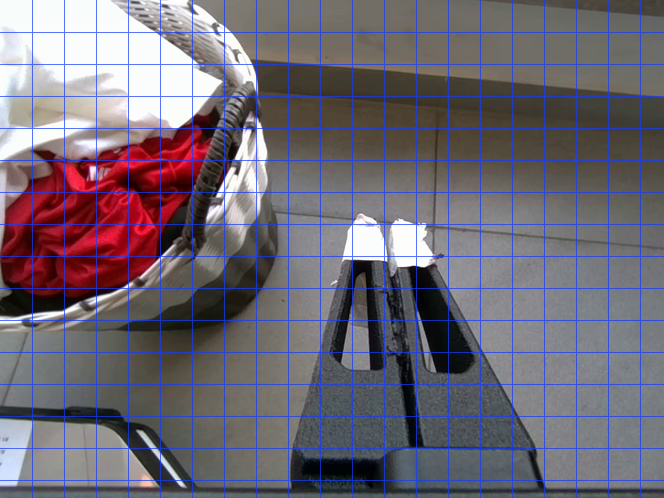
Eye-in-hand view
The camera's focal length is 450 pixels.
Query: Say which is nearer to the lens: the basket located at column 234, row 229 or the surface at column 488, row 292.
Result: The basket located at column 234, row 229
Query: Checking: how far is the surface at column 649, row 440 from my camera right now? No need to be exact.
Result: 0.62 meters
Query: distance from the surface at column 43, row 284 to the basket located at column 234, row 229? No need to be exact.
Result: 0.16 meters
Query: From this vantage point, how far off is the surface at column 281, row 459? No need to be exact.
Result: 0.62 meters
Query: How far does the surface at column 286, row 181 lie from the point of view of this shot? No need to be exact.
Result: 0.77 meters
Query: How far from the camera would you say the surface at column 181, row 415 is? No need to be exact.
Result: 0.65 meters
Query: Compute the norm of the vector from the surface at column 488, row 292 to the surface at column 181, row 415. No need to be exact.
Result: 0.49 meters
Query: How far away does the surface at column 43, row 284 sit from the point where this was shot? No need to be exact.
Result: 0.37 meters
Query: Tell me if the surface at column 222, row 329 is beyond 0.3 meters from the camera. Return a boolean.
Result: True
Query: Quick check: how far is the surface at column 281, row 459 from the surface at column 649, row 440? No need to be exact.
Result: 0.51 meters
